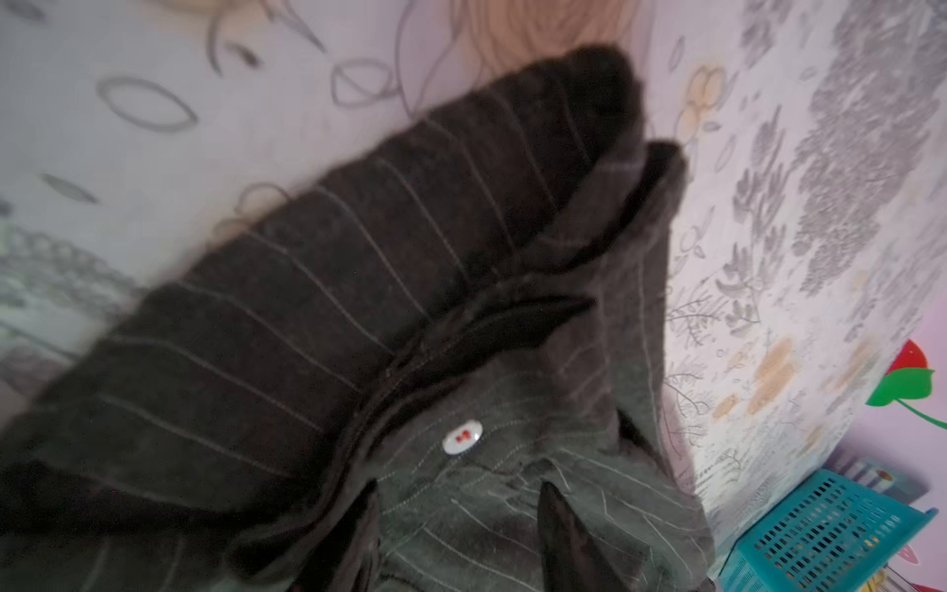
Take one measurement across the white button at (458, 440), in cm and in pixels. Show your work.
Real size ≈ 1.2 cm
Edges: (443, 450), (482, 426)
Size in pixels = √((482 - 443)² + (450 - 426)²) = 46 px
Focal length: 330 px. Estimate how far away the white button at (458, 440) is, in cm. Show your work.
Distance from the camera = focal length × real size / size in pixels = 330 × 1.2 / 46 = 8.6 cm
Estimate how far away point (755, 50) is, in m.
0.08
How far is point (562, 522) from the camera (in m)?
0.08
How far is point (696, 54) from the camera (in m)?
0.08
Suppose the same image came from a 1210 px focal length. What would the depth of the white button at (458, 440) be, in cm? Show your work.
Distance from the camera = focal length × real size / size in pixels = 1210 × 1.2 / 46 = 31.6 cm
